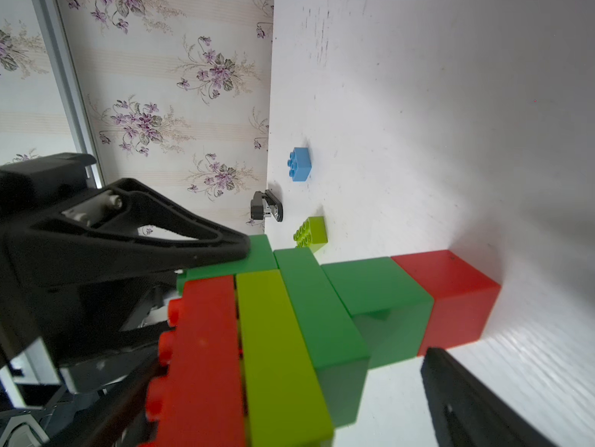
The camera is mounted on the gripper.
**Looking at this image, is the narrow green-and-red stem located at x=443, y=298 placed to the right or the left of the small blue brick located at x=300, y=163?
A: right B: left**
A

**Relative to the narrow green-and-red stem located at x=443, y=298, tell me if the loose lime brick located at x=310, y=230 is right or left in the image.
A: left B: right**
A

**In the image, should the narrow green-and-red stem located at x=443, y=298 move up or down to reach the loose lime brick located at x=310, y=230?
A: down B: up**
B

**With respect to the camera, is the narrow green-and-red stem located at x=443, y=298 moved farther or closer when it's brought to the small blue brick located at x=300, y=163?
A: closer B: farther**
B

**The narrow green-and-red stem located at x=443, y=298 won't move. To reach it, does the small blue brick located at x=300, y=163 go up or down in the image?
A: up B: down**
B

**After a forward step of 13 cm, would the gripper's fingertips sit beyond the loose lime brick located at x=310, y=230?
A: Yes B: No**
B

